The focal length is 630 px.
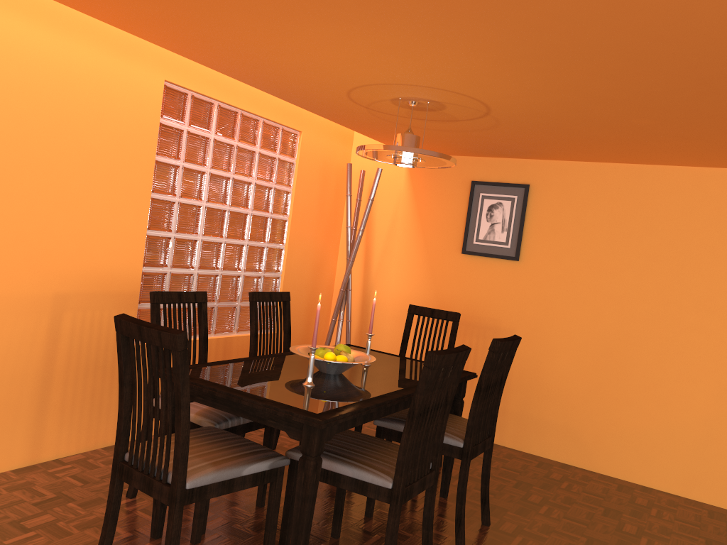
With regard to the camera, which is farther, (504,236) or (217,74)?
(504,236)

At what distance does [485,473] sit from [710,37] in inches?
70.0

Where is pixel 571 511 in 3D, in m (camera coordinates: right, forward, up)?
(0.95, 2.88, -1.09)

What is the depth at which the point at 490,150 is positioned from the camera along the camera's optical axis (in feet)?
11.9

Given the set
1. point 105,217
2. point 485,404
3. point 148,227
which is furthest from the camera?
point 148,227

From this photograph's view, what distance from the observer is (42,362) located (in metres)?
2.57

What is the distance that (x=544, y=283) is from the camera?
366cm

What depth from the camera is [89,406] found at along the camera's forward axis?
9.19ft

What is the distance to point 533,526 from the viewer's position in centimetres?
265

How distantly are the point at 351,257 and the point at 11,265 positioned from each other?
200 centimetres

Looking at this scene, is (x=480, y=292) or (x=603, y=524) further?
(x=480, y=292)

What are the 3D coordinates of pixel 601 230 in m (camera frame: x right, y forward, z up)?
(1.33, 3.52, 0.23)

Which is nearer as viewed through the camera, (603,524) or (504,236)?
(603,524)

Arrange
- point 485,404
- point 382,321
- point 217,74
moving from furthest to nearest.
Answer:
point 382,321 → point 217,74 → point 485,404

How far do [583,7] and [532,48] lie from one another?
33cm

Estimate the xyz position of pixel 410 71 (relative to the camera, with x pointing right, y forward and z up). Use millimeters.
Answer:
(165, 2240, 716)

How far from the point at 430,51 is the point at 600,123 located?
1.02 m

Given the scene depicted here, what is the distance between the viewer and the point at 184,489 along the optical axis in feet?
5.47

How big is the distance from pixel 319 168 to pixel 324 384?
2.13m

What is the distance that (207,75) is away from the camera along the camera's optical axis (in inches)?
123

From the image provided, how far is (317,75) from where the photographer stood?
2466mm

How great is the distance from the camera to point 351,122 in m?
3.33

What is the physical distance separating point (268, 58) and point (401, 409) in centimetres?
138
